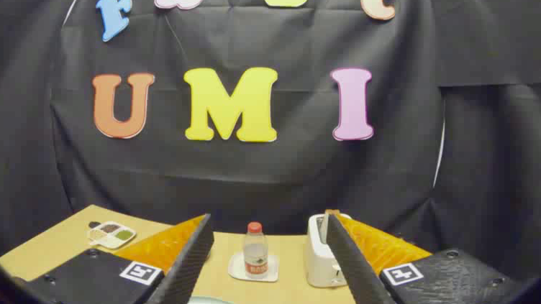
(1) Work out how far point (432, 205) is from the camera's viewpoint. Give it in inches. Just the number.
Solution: 32.5
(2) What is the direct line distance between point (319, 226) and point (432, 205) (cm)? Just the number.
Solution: 62.8
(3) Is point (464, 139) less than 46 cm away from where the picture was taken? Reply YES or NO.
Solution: NO
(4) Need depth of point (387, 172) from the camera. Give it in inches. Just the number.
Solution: 33.2
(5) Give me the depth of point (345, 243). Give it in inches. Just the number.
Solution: 4.4
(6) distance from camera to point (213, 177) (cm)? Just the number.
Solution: 87.5
